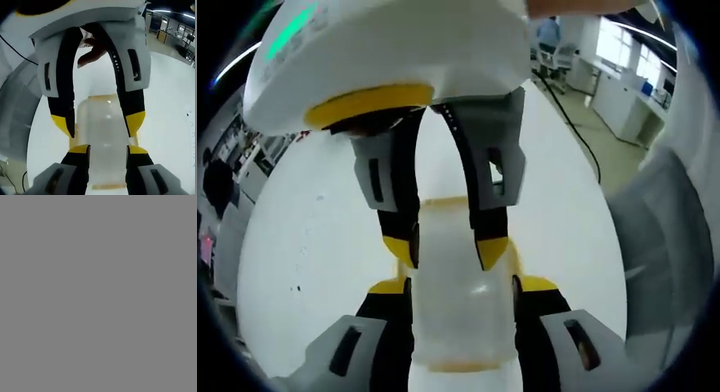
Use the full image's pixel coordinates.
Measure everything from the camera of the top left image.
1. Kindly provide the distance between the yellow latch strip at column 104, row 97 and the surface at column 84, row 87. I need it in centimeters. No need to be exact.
9 centimeters
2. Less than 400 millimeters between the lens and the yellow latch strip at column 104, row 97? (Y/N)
Y
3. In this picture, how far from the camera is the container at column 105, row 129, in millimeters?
209 millimeters
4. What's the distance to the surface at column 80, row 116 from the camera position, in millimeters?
238 millimeters
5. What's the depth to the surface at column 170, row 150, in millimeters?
140 millimeters
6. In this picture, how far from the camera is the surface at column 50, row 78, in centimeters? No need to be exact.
7 centimeters
